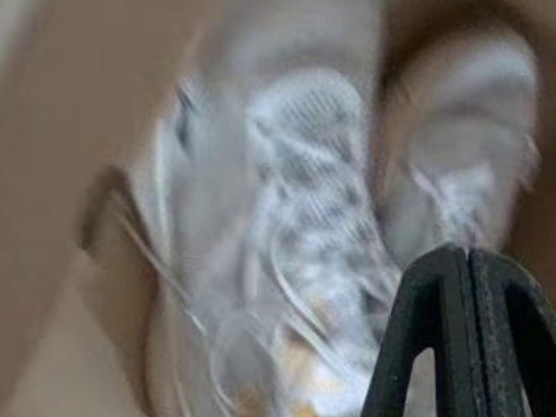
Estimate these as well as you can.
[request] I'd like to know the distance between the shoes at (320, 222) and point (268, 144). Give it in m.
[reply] 0.042
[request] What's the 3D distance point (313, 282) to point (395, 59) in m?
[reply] 0.134
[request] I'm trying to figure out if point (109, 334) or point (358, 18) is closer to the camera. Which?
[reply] point (358, 18)
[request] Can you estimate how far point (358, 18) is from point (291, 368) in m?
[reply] 0.157
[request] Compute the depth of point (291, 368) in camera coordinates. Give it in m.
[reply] 0.400
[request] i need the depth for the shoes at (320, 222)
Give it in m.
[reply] 0.404
